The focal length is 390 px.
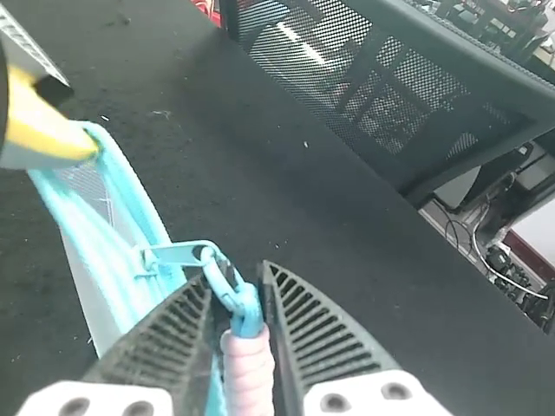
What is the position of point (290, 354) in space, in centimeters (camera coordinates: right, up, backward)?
(0.4, -3.6, -9.2)

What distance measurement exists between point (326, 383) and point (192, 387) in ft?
0.099

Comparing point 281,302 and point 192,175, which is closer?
point 281,302

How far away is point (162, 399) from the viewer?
78mm

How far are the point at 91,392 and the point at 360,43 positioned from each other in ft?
1.621

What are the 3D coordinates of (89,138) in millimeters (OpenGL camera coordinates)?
(-76, 27, -165)

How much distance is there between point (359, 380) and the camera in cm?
8.1

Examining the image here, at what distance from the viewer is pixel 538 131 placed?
442mm

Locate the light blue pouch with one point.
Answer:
(104, 251)

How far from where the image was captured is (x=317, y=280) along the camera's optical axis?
1.289 feet

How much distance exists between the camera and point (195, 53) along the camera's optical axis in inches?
20.65

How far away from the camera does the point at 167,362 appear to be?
90 millimetres

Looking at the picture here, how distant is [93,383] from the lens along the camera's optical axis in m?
0.080

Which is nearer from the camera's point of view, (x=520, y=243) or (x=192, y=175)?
(x=192, y=175)

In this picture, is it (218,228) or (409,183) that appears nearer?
(218,228)

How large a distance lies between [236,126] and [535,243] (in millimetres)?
1759

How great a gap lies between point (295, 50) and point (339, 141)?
0.475 feet

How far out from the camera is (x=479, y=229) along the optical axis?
1.733m
